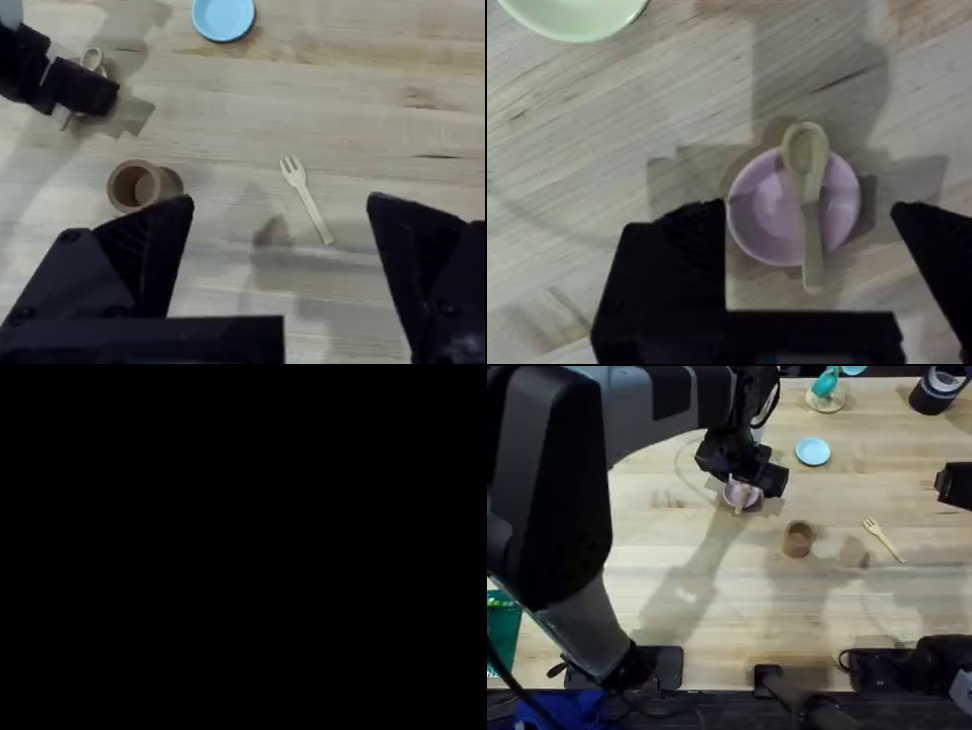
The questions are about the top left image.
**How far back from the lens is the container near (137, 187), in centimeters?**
44.7cm

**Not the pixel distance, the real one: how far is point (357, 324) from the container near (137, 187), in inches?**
11.5in

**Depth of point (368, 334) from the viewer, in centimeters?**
42.1cm

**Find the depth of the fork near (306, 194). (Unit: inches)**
17.5in

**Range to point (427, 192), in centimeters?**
43.3cm

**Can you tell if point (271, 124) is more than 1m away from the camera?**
No

